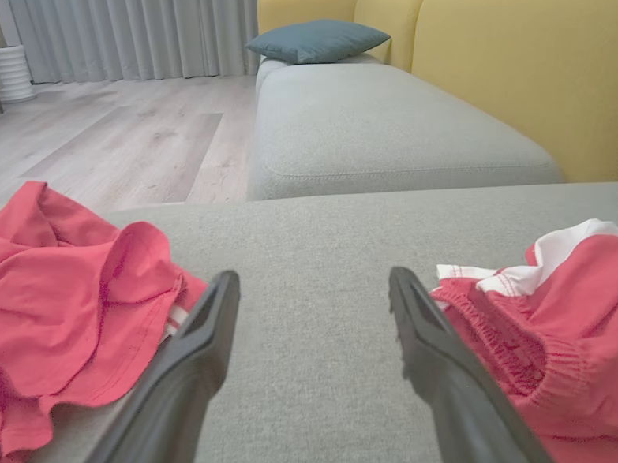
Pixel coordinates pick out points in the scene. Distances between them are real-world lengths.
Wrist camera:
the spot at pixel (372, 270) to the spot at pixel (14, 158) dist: 2.0 m
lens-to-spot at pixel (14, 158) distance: 1.7 m
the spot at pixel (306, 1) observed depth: 2.6 m
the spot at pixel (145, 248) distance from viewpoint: 0.3 m
